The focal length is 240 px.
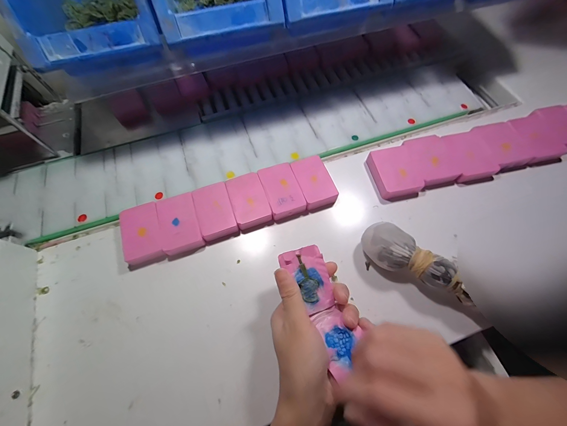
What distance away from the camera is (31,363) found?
0.247 m

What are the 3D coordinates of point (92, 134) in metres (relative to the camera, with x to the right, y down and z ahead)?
(-0.300, -0.124, 0.381)

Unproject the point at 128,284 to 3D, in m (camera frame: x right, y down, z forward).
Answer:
(-0.179, 0.083, 0.280)

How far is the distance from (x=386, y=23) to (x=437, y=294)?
35.5 centimetres

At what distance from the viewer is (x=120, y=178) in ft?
1.088

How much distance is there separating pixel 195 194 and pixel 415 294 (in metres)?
0.287

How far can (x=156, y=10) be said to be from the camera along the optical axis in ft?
0.752

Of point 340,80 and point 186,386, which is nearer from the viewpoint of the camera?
point 186,386

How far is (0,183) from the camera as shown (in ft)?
1.077

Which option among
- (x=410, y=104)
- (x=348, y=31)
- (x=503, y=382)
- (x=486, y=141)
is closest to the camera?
(x=503, y=382)

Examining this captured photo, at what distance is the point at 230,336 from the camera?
261 mm

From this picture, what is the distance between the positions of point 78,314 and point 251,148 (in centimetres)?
28.5

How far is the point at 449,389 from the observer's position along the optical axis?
0.137 metres

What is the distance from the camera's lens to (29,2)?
23.4cm

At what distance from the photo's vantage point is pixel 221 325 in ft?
0.870

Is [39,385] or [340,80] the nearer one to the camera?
[39,385]

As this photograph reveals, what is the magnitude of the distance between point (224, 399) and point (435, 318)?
9.20 inches

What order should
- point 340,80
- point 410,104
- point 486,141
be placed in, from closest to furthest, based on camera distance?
point 486,141 → point 410,104 → point 340,80

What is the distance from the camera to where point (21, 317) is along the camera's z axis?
0.833 feet

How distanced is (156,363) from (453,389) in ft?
0.853

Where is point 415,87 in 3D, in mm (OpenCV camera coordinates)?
(221, -209, 405)

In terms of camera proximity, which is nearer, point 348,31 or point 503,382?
point 503,382

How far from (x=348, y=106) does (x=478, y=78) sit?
10.48 inches
